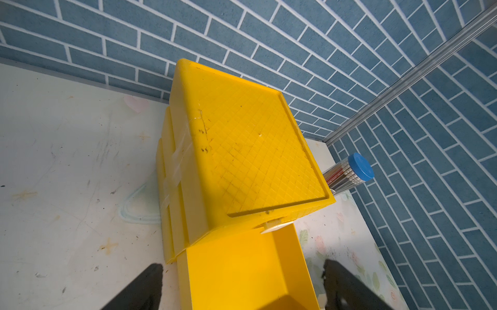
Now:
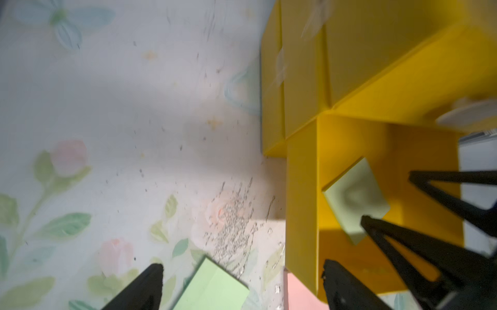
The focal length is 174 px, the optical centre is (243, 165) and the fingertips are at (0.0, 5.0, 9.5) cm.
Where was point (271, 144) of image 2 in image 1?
[169, 256]
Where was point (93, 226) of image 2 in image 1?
out of view
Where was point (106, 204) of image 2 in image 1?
out of view
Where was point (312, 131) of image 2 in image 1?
[184, 260]
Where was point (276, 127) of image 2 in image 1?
[169, 242]
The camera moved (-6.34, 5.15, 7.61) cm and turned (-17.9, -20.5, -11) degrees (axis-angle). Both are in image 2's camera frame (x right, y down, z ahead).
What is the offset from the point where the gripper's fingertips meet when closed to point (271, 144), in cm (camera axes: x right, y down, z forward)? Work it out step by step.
Same point in image 1: (169, 256)
Lens distortion: small
Corrected for the turn = (169, 256) rotated by (17.9, 20.5, 11) degrees = (230, 183)
Parallax in x = 230 - 271 = -41 px
Pixels from centre = 230 - 243 = -13 px
Depth = (focal length * move right - pixels from centre * move ahead) / parallax = (174 * (-6.34) - (-13) * 7.61) / (-41) = (-1103.16 - (-98.93)) / (-41) = -1004.23 / (-41) = 24.5 cm
Right of the camera ~ 4.0 cm
Down from the camera ~ -2.8 cm
From the fingertips = (right, down, depth) - fingertips = (4.0, -2.8, 24.5) - (0.0, 5.0, 9.5) = (4.0, -7.8, 15.0) cm
If I closed now, would that point be between the fingertips? no
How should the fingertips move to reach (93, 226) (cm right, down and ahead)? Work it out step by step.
Same point in image 1: out of view, so can't triangulate
Depth by eye ~ 21.6 cm
Right of the camera ~ -18.5 cm
Down from the camera ~ 7.0 cm
From the fingertips = (right, down, depth) - fingertips = (-18.5, 7.0, 21.6) - (0.0, 5.0, 9.5) = (-18.5, 2.0, 12.1) cm
If I closed now, would that point be between the fingertips? no
